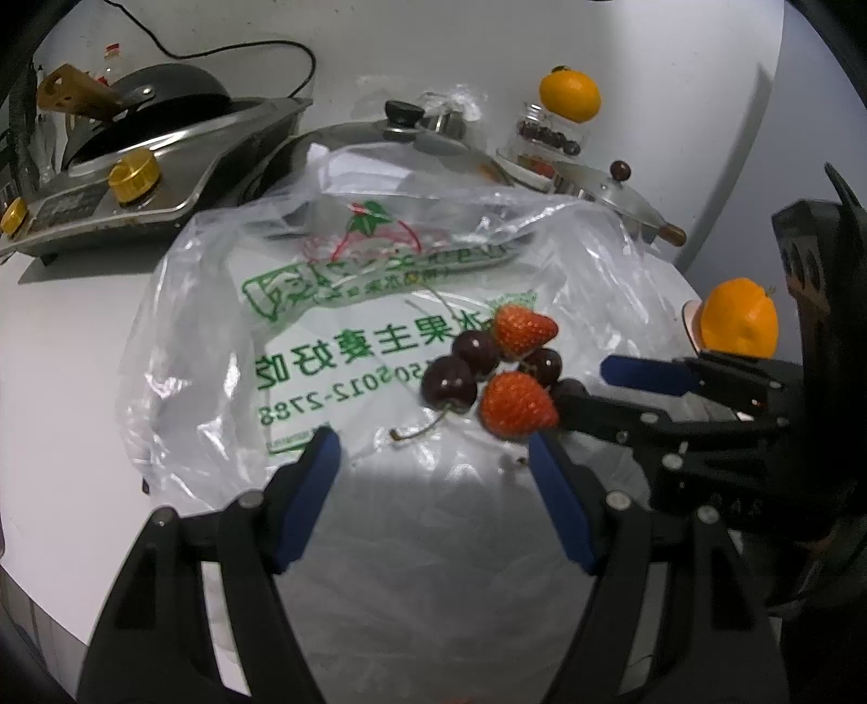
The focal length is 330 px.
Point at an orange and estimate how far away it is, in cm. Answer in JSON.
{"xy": [570, 93], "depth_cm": 34.0}
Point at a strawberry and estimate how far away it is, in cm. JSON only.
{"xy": [516, 406], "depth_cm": 14.8}
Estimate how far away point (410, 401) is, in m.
0.17
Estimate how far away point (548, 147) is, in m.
0.43
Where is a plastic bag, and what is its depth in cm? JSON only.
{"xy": [434, 585], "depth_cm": 11.0}
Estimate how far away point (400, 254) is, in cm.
19.3
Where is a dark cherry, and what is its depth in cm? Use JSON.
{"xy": [477, 348], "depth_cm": 17.3}
